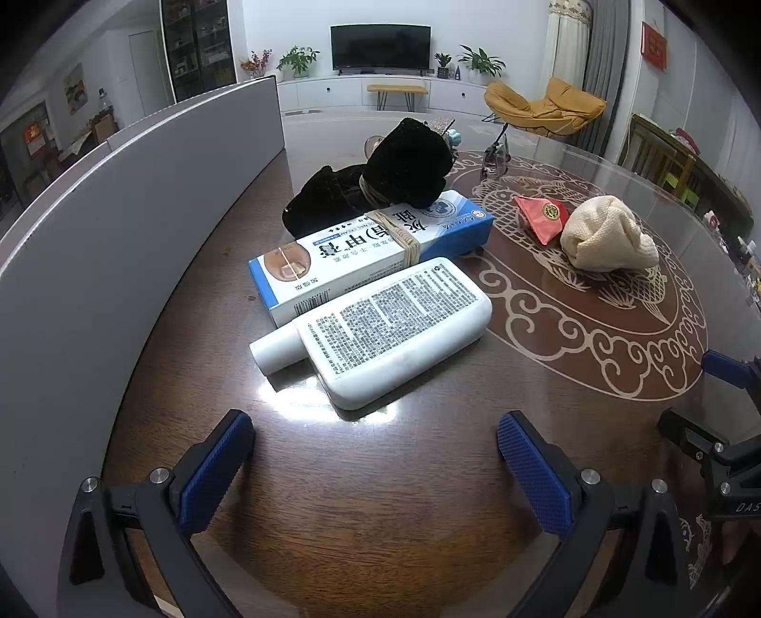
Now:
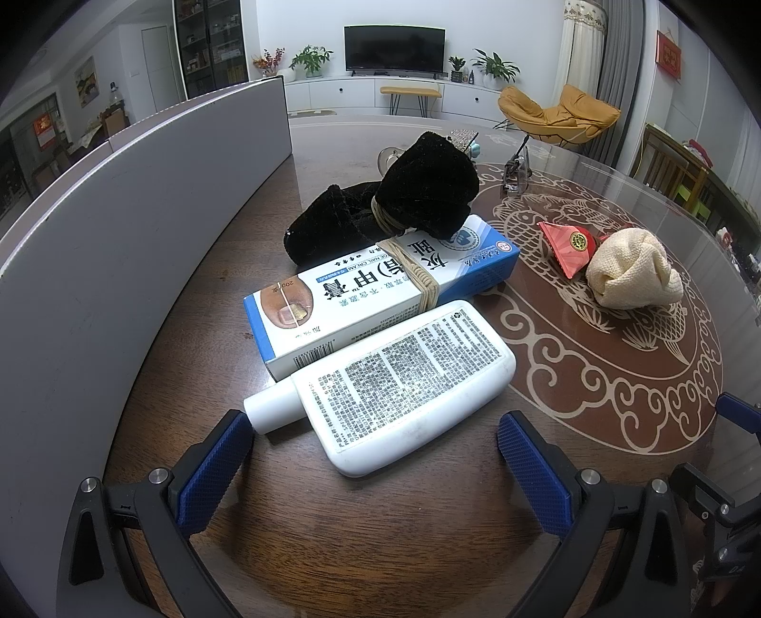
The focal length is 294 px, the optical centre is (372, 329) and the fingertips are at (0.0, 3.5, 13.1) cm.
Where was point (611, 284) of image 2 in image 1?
[582, 246]
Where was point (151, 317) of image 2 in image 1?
[160, 288]
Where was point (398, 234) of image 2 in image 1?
[383, 206]
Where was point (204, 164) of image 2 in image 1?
[203, 156]
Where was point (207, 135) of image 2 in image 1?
[204, 131]
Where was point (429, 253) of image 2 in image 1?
[411, 220]
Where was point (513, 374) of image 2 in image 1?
[490, 316]
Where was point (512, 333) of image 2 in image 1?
[490, 289]
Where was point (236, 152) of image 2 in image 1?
[232, 146]
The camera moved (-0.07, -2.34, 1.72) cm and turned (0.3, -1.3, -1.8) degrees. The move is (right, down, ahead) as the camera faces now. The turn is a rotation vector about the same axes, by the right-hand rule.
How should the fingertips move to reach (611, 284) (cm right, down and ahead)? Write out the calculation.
In image 1: (582, 246)
Lens distortion: too large to triangulate
Estimated depth: about 13.9 cm
Right of the camera: about 15.2 cm
Down from the camera: about -2.8 cm
Offset = (right, down, depth) - fingertips = (15.2, -2.8, 13.9) - (0.0, 3.5, 13.1) = (15.2, -6.3, 0.8) cm
Between the fingers? no
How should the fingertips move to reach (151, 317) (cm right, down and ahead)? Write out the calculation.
In image 1: (160, 288)
Lens distortion: too large to triangulate
Estimated depth: about 14.4 cm
Right of the camera: about -13.7 cm
Down from the camera: about -0.8 cm
Offset = (right, down, depth) - fingertips = (-13.7, -0.8, 14.4) - (0.0, 3.5, 13.1) = (-13.7, -4.3, 1.3) cm
Between the fingers? no
